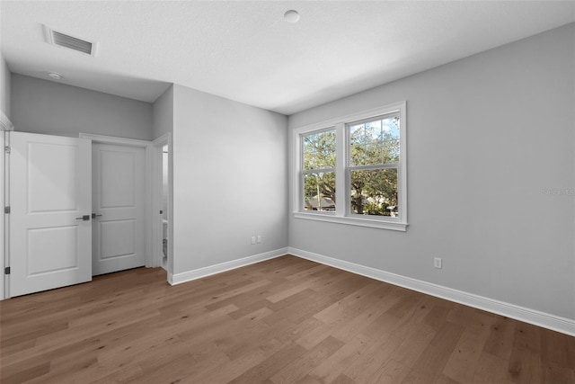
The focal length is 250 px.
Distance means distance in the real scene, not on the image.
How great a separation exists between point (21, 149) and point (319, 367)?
407 cm

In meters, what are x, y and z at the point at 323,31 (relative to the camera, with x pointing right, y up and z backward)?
(0.33, 1.47, -2.24)

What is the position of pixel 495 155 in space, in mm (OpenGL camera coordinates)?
(2126, 377, -2512)

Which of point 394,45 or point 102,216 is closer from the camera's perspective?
point 394,45

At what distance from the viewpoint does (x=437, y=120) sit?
291cm

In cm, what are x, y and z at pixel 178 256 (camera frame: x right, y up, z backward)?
(-150, -89, -337)

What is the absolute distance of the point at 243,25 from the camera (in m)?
2.17

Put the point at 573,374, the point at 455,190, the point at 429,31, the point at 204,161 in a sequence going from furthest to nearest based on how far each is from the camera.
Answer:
the point at 204,161, the point at 455,190, the point at 429,31, the point at 573,374

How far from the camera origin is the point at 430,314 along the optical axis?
249 centimetres

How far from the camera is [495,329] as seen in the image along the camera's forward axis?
221 centimetres

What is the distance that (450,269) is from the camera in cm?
281

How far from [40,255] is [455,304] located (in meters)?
4.98

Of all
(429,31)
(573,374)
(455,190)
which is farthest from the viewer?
(455,190)

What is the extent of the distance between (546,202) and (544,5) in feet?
5.36

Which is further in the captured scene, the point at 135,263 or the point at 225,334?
the point at 135,263

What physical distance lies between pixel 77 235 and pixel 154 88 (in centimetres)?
228

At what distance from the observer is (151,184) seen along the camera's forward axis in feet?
13.5

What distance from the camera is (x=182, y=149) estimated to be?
3436 millimetres

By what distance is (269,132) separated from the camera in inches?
179

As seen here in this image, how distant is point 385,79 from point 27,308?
196 inches

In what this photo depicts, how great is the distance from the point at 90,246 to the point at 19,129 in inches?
67.9

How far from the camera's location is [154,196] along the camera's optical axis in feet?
13.5
